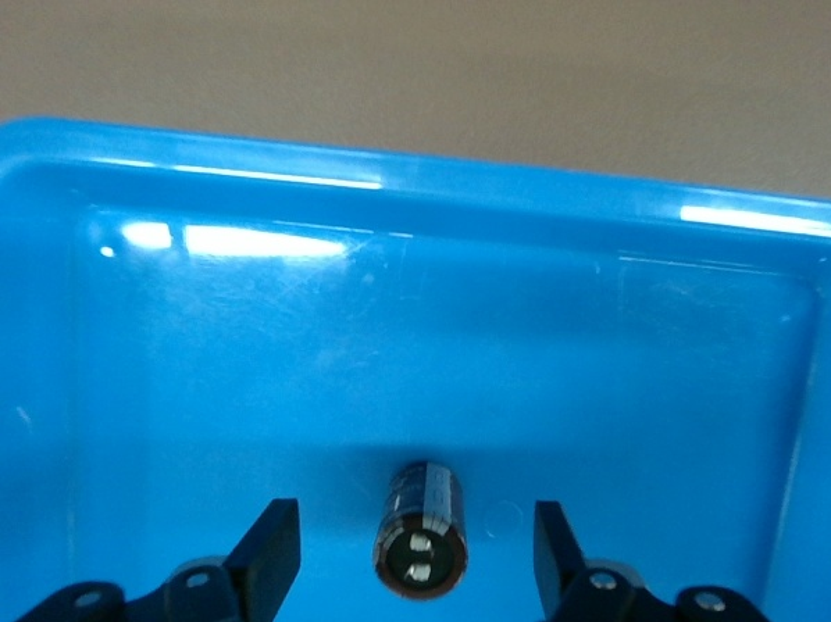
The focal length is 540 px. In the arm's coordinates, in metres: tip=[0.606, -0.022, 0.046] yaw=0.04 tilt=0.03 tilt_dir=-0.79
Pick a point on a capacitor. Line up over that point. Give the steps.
Capacitor: at (418, 532)
Going straight down, the gripper lands at: (416, 528)
Error right in the image ≈ 0.001 m
Error up in the image ≈ -0.002 m
Image right, in the arm's axes = (cos(yaw), sin(yaw)) = (cos(0.04), sin(0.04)) = (0.999, 0.040)
Image up, in the arm's axes = (-sin(yaw), cos(yaw)) = (-0.040, 0.999)
Move = error right * image right + error up * image up = 0.001 * (0.999, 0.040) + (-0.002) * (-0.040, 0.999) = (0.001, -0.002) m
New position = tip + move = (0.606, -0.022) + (0.001, -0.002) = (0.607, -0.024) m
Length of the move = sqrt(0.001^2 + (-0.002)^2) = 0.002 m
Lined up before the move (within 0.02 m)? 0.002 < 0.02, so yes
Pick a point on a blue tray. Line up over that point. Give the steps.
Blue tray: at (167, 363)
Going straight down, the gripper lands at: (416, 528)
Error right in the image ≈ -0.096 m
Error up in the image ≈ 0.050 m
Image right, in the arm's axes = (cos(yaw), sin(yaw)) = (cos(0.04), sin(0.04)) = (0.999, 0.040)
Image up, in the arm's axes = (-sin(yaw), cos(yaw)) = (-0.040, 0.999)
Move = error right * image right + error up * image up = -0.096 * (0.999, 0.040) + 0.050 * (-0.040, 0.999) = (-0.098, 0.046) m
New position = tip + move = (0.606, -0.022) + (-0.098, 0.046) = (0.508, 0.024) m
Length of the move = sqrt((-0.098)^2 + 0.046^2) = 0.108 m
Lined up before the move (within 0.02 m)? 0.108 >= 0.02, so no
